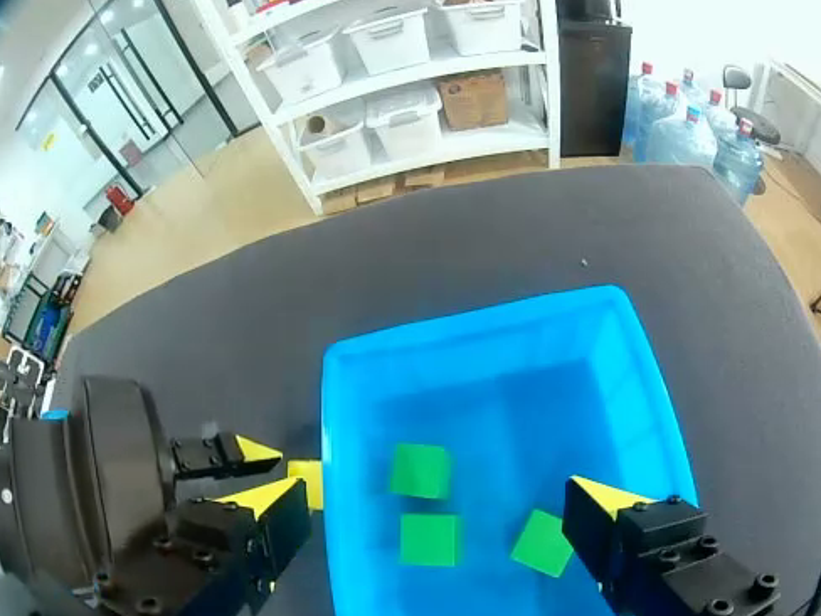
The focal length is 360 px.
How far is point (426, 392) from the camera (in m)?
0.238
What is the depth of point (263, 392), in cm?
27.4
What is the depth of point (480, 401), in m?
0.230
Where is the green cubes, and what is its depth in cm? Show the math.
Pixel: (424, 468)
Opposite edges: (393, 469), (450, 472)
Span in the image = sqrt((450 - 393)**2 + (472 - 469)**2) = 57 px
True span ~ 3.2 cm
Depth = focal length * true span / span in the image = 360 * 3.2 / 57 = 20.2 cm
